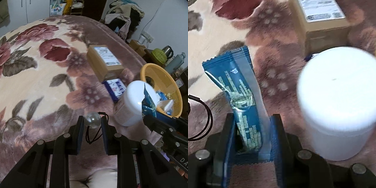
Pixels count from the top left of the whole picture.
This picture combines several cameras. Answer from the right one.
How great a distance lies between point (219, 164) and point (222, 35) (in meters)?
0.408

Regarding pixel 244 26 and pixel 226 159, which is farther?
pixel 244 26

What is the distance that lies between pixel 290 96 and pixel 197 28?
0.341 m

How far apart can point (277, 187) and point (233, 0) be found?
501 mm

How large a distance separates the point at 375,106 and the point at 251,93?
0.372 ft

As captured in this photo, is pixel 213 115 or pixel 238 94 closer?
pixel 238 94

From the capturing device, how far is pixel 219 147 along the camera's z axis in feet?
0.275

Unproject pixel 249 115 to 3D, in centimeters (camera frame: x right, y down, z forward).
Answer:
(-2.0, 1.3, 10.9)

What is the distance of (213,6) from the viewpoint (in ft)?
1.618

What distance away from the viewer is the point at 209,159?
2.96 inches

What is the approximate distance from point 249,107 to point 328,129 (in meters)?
0.088

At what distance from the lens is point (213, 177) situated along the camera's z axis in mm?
69

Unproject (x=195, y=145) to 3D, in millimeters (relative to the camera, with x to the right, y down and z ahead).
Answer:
(-166, 106, 318)

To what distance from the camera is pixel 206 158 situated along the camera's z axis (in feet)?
0.247

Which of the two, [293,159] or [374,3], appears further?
[374,3]

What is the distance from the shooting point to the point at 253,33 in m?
0.410

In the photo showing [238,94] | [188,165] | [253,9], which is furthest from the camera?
[253,9]

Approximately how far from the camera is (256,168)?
10.87 inches

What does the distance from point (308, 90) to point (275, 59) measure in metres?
0.197

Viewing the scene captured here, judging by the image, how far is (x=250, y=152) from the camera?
10.9cm

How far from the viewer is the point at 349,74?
0.559ft

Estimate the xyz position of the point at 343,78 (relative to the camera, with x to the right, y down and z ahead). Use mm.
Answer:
(60, -14, 169)

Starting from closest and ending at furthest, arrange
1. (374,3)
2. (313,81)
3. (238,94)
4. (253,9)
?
(238,94) < (313,81) < (374,3) < (253,9)
